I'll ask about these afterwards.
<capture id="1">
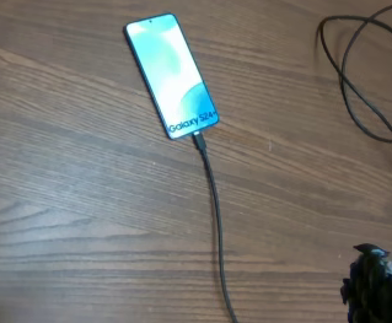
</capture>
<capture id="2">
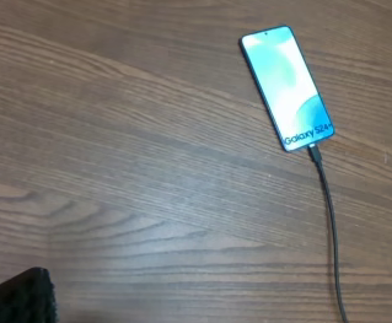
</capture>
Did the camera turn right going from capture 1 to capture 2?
no
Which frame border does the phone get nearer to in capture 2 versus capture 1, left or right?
right
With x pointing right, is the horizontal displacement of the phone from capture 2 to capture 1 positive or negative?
negative
